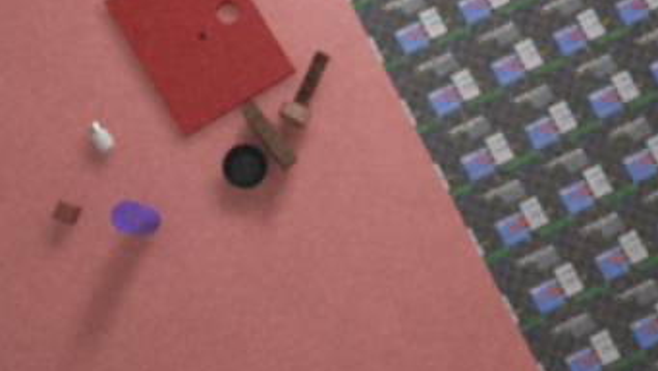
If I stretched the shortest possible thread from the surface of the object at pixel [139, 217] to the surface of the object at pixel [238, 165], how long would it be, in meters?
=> 0.09m.
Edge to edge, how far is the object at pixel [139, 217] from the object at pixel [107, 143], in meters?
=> 0.08m.
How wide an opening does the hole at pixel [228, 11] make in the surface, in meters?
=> 0.03m.
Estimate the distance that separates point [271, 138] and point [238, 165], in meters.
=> 0.06m.
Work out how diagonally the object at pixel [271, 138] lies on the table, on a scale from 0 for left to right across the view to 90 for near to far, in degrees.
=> 52 deg.
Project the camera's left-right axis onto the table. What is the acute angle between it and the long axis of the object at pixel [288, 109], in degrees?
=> 66 deg.
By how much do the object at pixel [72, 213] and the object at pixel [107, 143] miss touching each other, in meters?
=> 0.07m.
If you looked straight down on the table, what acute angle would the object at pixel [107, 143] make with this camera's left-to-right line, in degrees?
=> 55 deg.
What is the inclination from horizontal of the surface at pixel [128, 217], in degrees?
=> 1 deg.
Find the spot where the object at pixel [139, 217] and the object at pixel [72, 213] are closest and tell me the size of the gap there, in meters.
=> 0.06m.
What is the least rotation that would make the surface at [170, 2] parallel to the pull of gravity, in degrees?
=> 90 deg.
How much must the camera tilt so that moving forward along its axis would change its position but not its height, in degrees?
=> 83 deg.
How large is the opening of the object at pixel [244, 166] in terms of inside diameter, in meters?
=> 0.05m.
